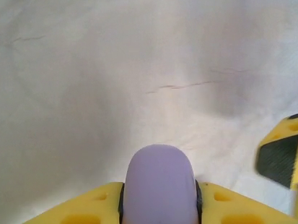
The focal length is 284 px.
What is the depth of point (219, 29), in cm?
16.9
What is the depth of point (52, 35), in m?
0.09
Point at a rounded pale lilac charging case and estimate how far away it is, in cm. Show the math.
Position in the image: (159, 194)
Opposite edges: (122, 205), (197, 205)
Size in the image = 197 - 122 = 75 px
True size ≈ 1.8 cm
Depth = focal length × true size / size in the image = 284 × 1.8 / 75 = 6.8 cm
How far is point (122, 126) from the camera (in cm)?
11.8
